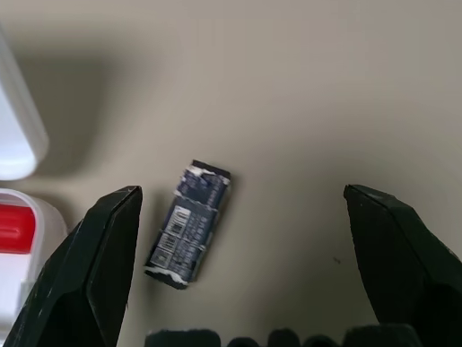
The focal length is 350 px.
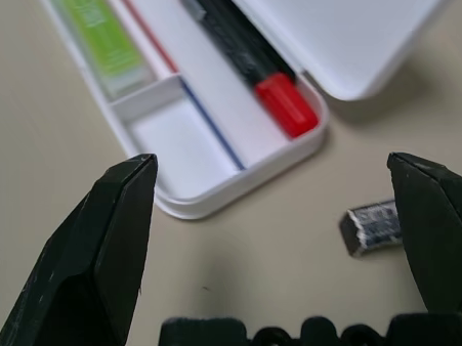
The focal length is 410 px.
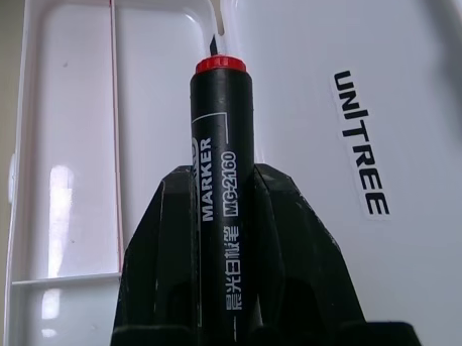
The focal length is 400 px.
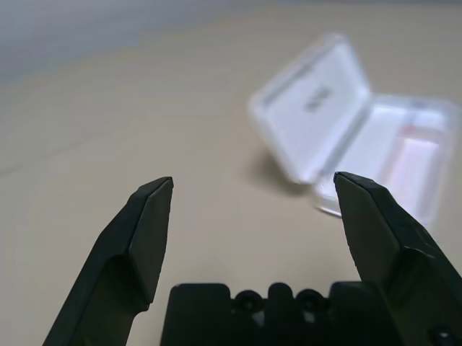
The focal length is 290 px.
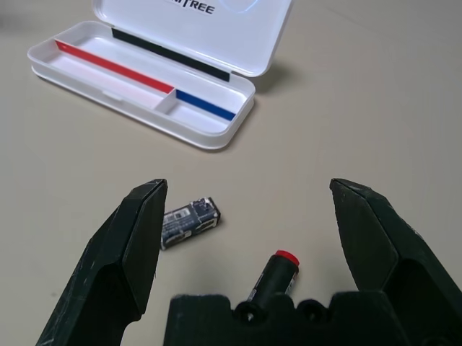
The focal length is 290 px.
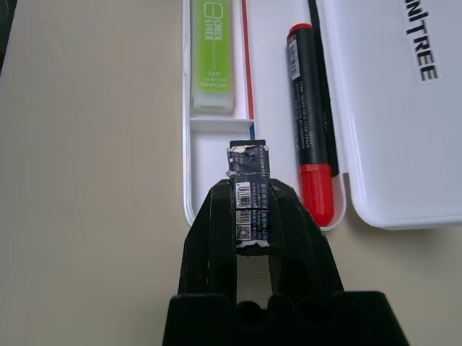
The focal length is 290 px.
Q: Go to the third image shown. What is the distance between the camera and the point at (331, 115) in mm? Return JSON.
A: {"estimate_mm": 143}
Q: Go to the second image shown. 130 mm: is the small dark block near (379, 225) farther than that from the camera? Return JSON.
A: {"estimate": true}
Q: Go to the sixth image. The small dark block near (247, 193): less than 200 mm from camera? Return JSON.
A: {"estimate": true}
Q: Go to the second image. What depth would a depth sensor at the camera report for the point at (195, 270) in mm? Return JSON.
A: {"estimate_mm": 162}
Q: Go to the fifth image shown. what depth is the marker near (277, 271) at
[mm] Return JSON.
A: {"estimate_mm": 165}
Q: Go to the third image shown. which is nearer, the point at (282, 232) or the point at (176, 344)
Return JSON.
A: {"estimate": "point at (176, 344)"}
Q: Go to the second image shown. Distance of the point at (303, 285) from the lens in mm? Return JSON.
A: {"estimate_mm": 160}
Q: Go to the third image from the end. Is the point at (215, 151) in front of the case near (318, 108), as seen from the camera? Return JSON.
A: {"estimate": false}
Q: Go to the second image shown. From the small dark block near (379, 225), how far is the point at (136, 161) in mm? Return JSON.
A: {"estimate_mm": 98}
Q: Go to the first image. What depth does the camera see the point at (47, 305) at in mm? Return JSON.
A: {"estimate_mm": 68}
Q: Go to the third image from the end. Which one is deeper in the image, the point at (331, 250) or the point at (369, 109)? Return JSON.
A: {"estimate": "point at (369, 109)"}
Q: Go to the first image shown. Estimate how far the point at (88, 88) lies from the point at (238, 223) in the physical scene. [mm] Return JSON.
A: {"estimate_mm": 87}
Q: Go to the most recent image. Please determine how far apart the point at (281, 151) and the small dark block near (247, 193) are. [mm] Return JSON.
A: {"estimate_mm": 64}
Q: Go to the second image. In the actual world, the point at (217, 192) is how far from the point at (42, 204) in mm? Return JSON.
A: {"estimate_mm": 74}
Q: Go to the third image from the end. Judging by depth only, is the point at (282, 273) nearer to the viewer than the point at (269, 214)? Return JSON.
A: {"estimate": true}
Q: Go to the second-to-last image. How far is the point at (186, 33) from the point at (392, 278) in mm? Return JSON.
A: {"estimate_mm": 263}
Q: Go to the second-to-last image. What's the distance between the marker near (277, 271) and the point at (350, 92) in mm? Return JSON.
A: {"estimate_mm": 232}
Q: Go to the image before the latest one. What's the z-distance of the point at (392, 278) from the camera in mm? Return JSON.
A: {"estimate_mm": 77}
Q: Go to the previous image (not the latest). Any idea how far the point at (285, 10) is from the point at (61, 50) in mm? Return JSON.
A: {"estimate_mm": 212}
